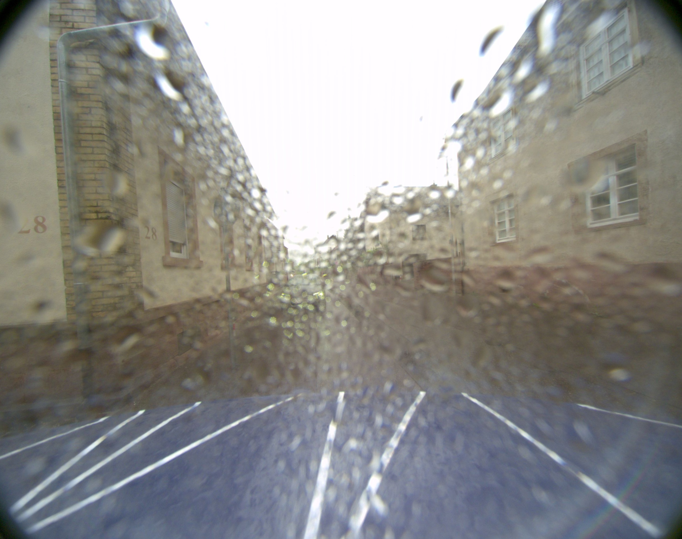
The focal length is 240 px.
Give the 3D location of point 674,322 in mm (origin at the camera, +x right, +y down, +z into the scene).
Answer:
(5861, 876, 4227)

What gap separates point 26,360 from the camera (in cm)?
274

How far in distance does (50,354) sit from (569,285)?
9.56 meters

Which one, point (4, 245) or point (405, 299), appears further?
point (405, 299)

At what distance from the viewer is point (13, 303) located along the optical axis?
275cm

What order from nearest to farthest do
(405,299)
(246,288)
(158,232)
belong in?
(158,232), (246,288), (405,299)

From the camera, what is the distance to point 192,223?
17.4 feet

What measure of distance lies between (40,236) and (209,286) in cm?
328

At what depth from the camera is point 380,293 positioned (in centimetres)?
1482

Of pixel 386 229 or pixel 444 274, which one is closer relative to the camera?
pixel 444 274

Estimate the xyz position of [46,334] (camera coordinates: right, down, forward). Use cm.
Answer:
(-345, 73, 280)

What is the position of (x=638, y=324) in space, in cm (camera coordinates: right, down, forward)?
(580, 103, 468)

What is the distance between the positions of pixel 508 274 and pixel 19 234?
10.4 meters

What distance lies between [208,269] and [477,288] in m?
9.35

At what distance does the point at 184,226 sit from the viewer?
16.9 feet

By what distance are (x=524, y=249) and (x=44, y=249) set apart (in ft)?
32.8

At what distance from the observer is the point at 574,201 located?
5749 millimetres

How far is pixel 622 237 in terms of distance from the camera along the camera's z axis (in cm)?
489

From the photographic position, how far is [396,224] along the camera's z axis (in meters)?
20.7

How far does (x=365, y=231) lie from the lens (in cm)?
2832

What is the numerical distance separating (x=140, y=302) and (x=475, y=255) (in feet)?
33.5

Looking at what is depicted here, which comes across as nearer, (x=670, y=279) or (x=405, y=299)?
(x=670, y=279)

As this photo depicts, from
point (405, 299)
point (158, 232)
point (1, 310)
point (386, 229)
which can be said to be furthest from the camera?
point (386, 229)
